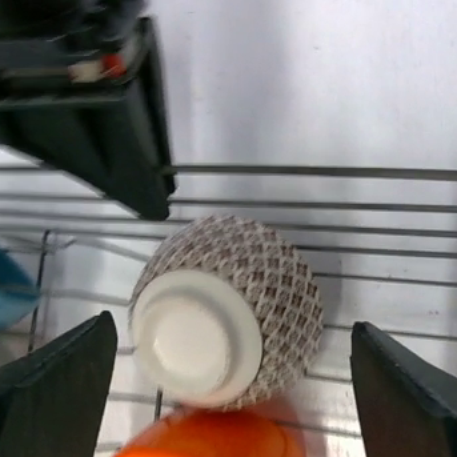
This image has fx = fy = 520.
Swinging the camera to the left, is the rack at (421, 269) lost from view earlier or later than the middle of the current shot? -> earlier
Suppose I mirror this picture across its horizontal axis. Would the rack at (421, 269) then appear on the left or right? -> right
